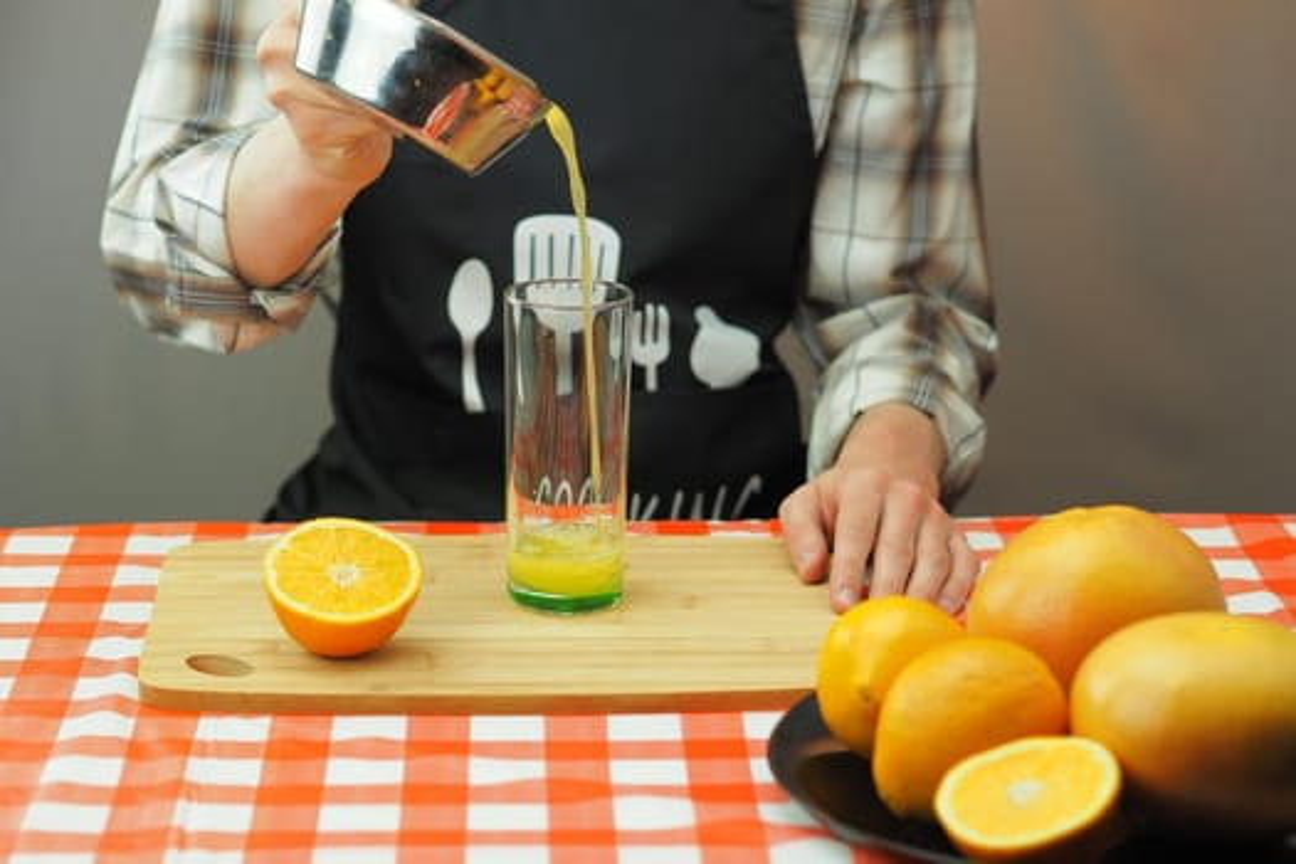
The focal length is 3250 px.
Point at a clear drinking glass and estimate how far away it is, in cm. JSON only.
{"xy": [566, 443], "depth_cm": 157.7}
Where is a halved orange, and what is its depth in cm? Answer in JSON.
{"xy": [341, 583], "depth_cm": 152.0}
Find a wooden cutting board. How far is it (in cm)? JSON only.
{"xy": [499, 643], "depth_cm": 153.9}
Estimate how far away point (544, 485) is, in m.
1.58
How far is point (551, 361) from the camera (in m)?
1.56
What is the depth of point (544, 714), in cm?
148.2
